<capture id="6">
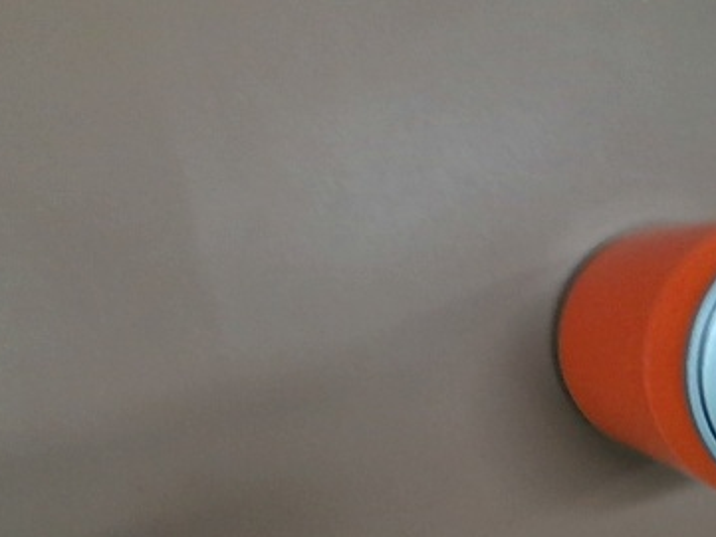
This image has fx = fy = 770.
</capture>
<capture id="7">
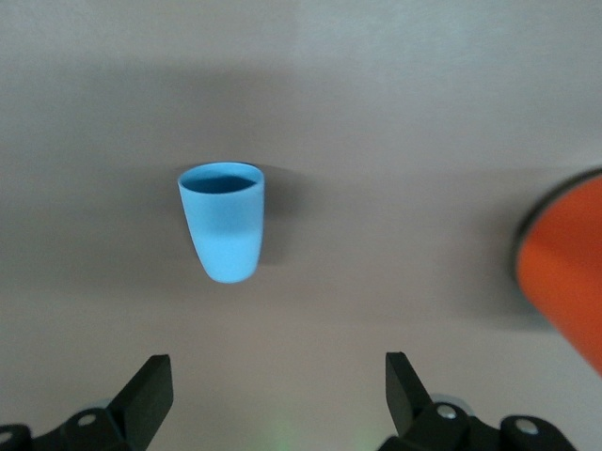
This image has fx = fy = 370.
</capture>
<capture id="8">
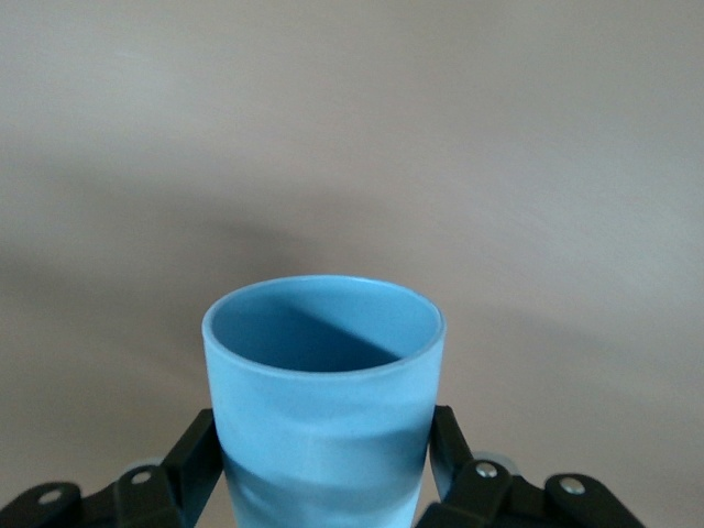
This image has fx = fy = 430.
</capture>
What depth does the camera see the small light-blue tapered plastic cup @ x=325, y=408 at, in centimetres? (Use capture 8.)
11 centimeters.
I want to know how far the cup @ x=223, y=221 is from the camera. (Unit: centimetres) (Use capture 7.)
32 centimeters.
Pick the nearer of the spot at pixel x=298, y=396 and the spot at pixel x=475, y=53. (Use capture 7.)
The spot at pixel x=475, y=53.
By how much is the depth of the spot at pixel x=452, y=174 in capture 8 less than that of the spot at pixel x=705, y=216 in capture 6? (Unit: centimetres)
33 centimeters.
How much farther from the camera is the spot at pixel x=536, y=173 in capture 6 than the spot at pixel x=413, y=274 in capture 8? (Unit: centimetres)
30 centimeters.
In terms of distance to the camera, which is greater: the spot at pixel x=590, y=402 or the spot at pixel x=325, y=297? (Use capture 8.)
The spot at pixel x=590, y=402.
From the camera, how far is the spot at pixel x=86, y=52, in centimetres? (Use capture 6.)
60 centimeters.
